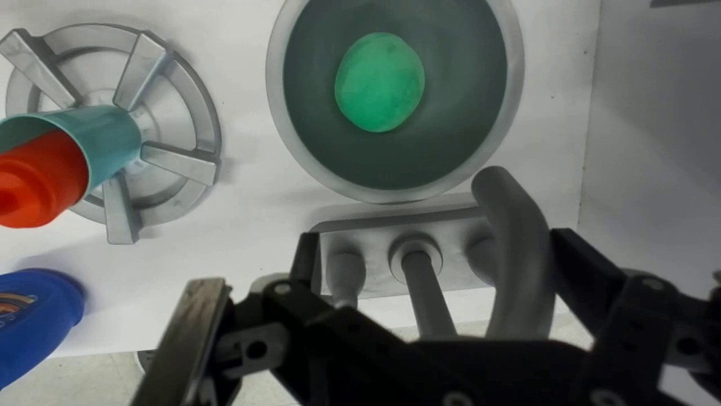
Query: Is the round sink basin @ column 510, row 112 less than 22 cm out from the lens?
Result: no
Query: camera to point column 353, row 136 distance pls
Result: 30.0 cm
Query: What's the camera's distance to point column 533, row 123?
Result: 29.2 cm
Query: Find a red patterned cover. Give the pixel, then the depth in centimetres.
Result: red patterned cover not visible
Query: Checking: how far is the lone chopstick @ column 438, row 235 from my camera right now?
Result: lone chopstick not found
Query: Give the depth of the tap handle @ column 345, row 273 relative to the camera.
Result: 29.3 cm
